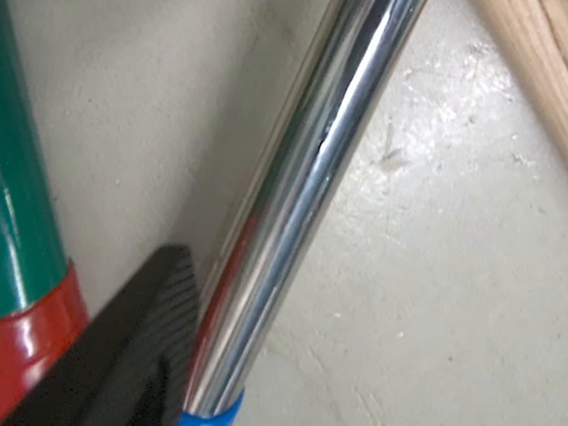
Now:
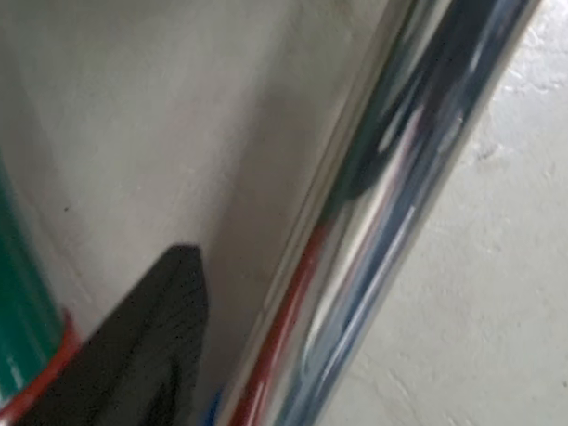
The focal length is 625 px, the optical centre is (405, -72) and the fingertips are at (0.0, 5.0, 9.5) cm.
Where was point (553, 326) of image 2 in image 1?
[441, 305]
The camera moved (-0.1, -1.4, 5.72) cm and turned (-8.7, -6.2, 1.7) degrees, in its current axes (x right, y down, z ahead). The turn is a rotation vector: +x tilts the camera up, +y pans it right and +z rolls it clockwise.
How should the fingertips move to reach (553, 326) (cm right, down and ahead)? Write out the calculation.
Match in image 1: (441, 305)
Lens distortion: small
Without the rotation = (441, 305) rotated by (8.7, 6.2, -1.7) degrees = (514, 187)
Shift in y = 187 - 326 = -139 px
Pixels from centre = 187 - (-72) = 259 px
Depth = (focal length · move down - pixels from centre · move ahead) / shift = (625 · (-1.4) - 259 · 5.72) / (-139) = (-875 - 1481.48) / (-139) = -2356.48 / (-139) = 17.0 cm
Right of the camera ≈ 4.1 cm
Down from the camera ≈ 10.2 cm
Offset = (right, down, depth) - fingertips = (4.1, 10.2, 17.0) - (0.0, 5.0, 9.5) = (4.1, 5.2, 7.5) cm
Would closing now pinch that exact spot? no
